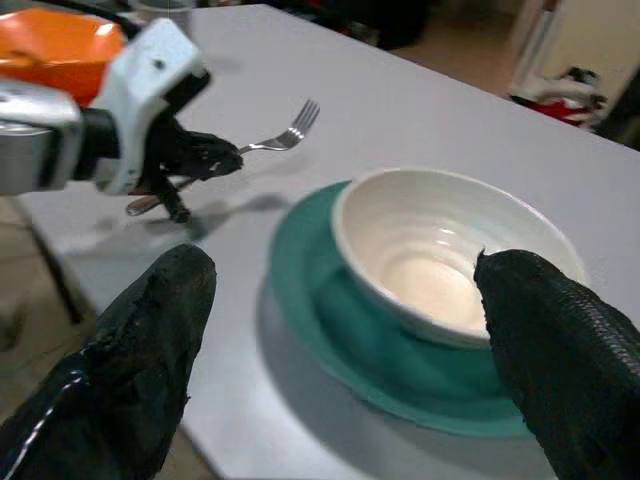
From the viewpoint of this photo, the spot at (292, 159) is 16.7 inches away.
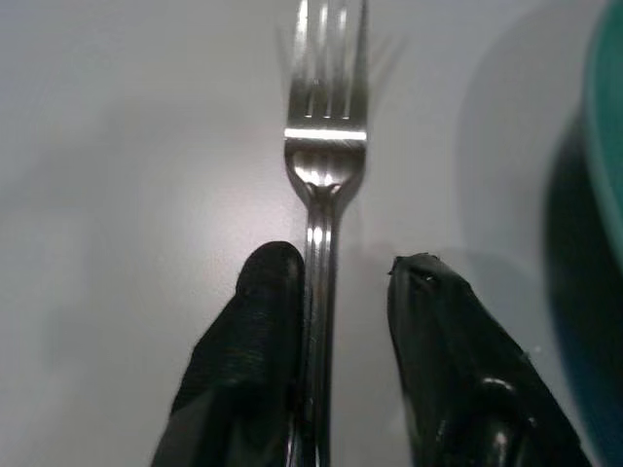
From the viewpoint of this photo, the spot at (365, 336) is 3.8 inches away.
